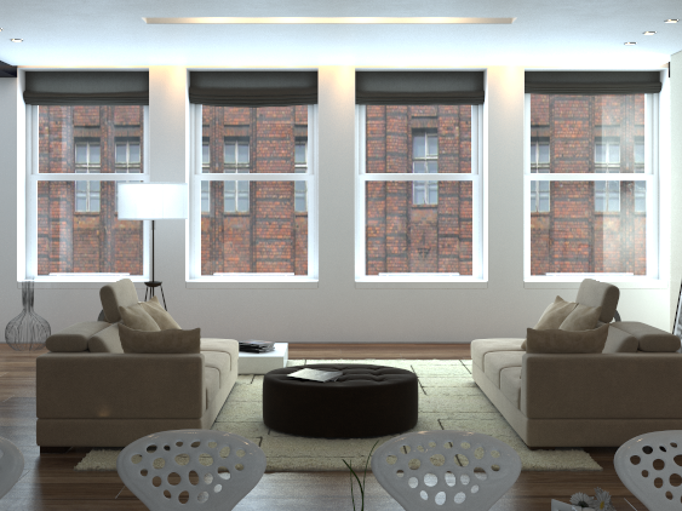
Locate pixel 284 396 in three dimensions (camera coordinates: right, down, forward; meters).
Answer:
(-0.37, 0.91, 6.96)

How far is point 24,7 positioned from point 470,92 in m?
5.43

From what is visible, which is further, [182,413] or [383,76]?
[383,76]

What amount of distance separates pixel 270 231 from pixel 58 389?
571 cm

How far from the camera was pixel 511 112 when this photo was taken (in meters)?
11.6

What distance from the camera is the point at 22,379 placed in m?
9.28

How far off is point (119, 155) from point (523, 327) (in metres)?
4.87

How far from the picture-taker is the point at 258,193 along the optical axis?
11991 millimetres

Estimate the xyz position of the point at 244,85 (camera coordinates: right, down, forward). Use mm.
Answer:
(-1080, -1897, 11887)

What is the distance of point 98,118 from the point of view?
471 inches

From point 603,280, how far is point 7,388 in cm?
644

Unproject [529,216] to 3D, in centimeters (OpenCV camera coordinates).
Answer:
(211, -44, 1203)

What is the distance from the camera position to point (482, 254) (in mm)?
12044

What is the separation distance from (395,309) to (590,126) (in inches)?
119

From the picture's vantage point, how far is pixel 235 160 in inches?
473

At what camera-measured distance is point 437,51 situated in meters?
10.4

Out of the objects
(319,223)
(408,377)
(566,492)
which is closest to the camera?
(566,492)

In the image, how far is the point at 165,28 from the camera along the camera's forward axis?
29.5 feet

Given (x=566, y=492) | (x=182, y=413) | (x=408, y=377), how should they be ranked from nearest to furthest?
(x=566, y=492) < (x=182, y=413) < (x=408, y=377)

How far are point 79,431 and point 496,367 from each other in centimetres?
294

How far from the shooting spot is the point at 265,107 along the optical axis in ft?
39.3

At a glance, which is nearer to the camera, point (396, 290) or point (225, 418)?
point (225, 418)

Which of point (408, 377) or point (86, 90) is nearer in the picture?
point (408, 377)
